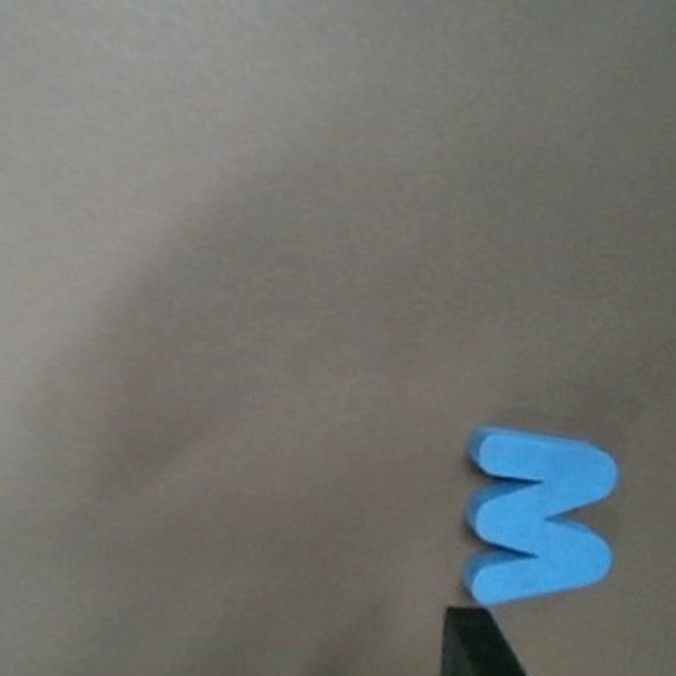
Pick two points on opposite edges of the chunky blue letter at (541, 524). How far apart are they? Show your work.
Actual size ≈ 3.6 cm
Endpoints: (539, 593), (544, 436)
Apparent size = √((544 − 539)² + (593 − 436)²) = 157 px
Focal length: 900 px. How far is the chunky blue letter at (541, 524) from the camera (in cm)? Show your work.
Distance = focal length × actual size / apparent size = 900 × 3.6 / 157 = 20.6 cm
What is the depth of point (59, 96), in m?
0.18
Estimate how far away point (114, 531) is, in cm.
19.7
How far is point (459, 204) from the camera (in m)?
0.19
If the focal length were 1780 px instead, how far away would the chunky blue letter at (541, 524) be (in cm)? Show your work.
Distance = focal length × actual size / apparent size = 1780 × 3.6 / 157 = 40.8 cm
